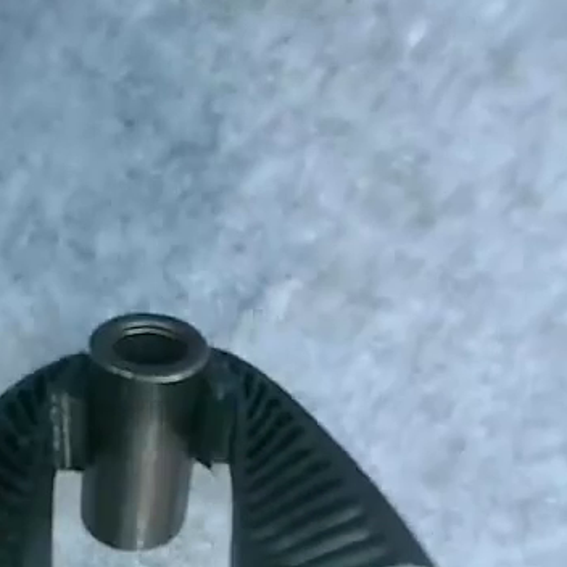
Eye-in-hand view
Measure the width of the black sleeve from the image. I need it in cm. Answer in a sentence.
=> The width of the black sleeve is 1.8 centimetres.
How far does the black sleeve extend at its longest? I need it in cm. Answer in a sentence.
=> Tip to tip, the black sleeve measures about 4.0 centimetres.
